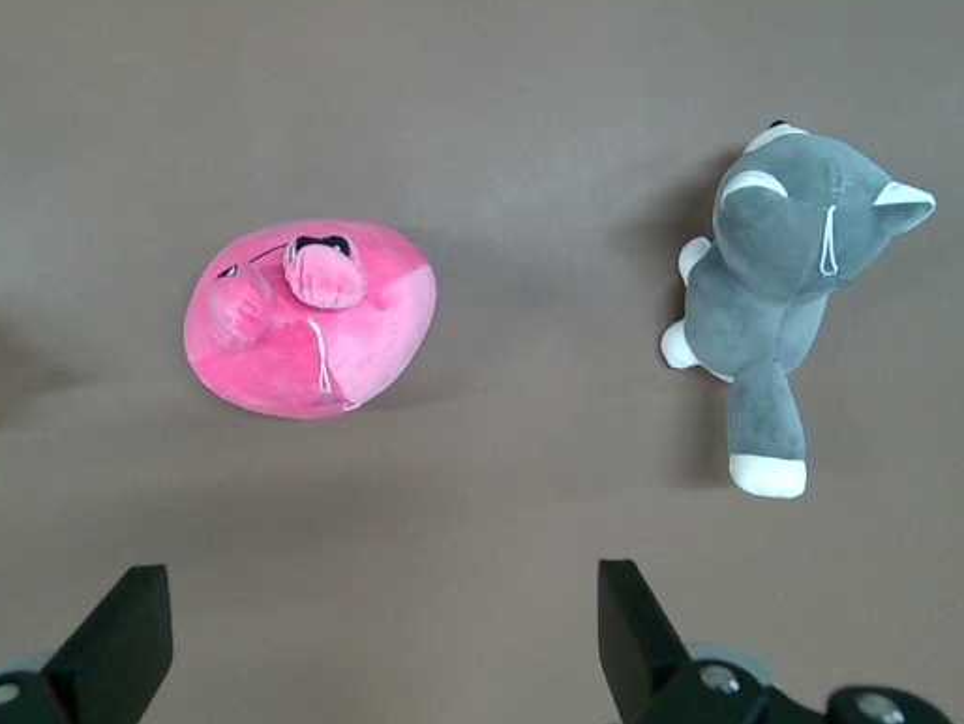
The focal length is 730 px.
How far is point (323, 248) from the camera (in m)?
0.444
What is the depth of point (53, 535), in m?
0.635
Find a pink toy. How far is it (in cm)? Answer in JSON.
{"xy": [308, 316], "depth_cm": 46.6}
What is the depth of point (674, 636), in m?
0.117
